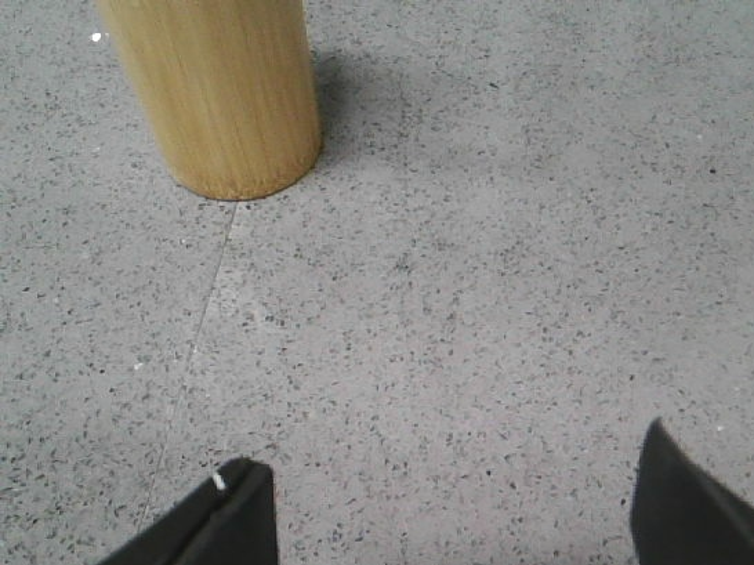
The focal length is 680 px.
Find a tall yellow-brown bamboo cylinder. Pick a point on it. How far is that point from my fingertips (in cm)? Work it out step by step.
Where the fingertips would meet: at (455, 502), depth ~ 11.7 cm
Tall yellow-brown bamboo cylinder: at (218, 72), depth ~ 27.2 cm
Forward = object depth - fingertip depth = 27.2 - 11.7 = 15.5 cm
Right of the fingertips ~ -9.0 cm
Down from the fingertips ~ -12.8 cm
Distance = sqrt(forward**2 + right**2 + down**2) = sqrt(15.5**2 + (-9.0)**2 + (-12.8)**2) = 22.0 cm
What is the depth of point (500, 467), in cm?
26.5
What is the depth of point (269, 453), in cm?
26.7
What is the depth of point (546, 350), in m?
0.293
